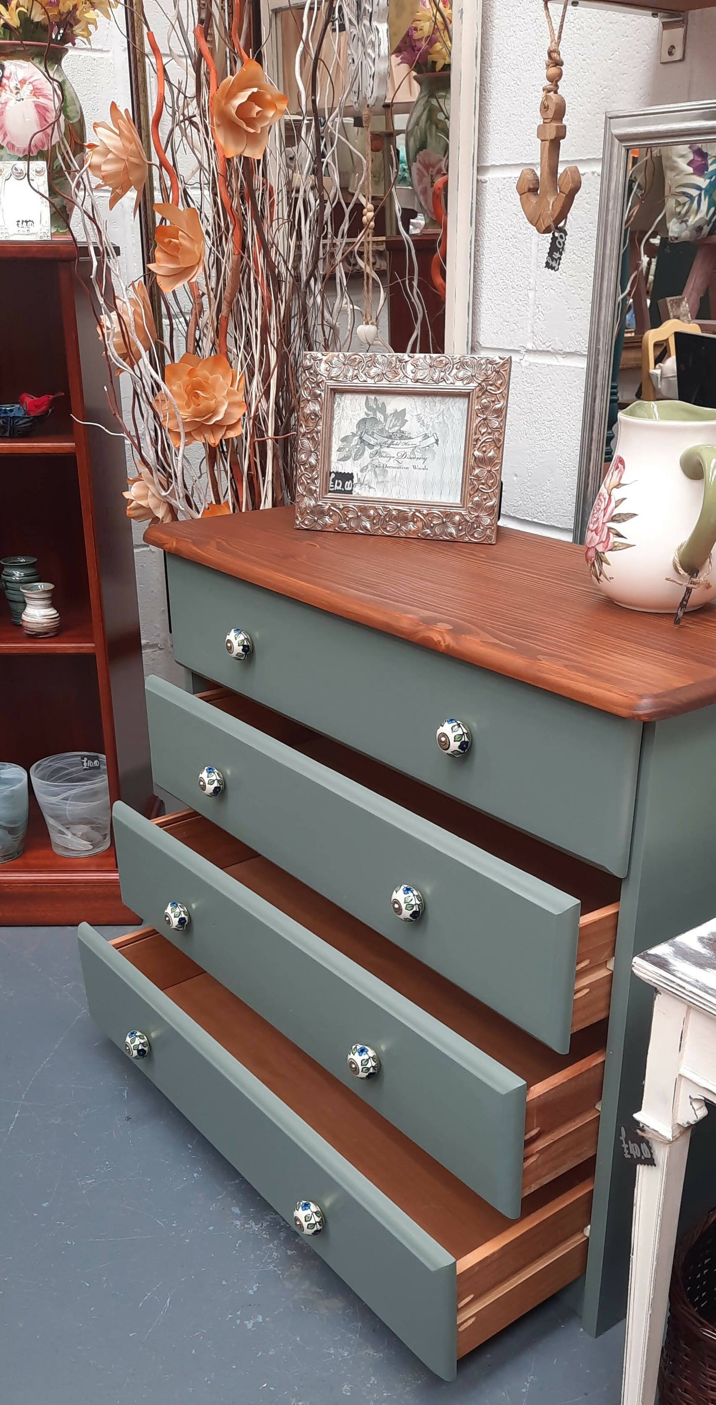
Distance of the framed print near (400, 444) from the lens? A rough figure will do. 7 ft
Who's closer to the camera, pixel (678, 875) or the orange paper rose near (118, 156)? Pixel (678, 875)
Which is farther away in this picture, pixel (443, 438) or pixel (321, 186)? Pixel (321, 186)
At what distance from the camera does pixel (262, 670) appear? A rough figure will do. 7 ft
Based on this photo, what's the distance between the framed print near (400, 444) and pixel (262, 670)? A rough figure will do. 1 ft
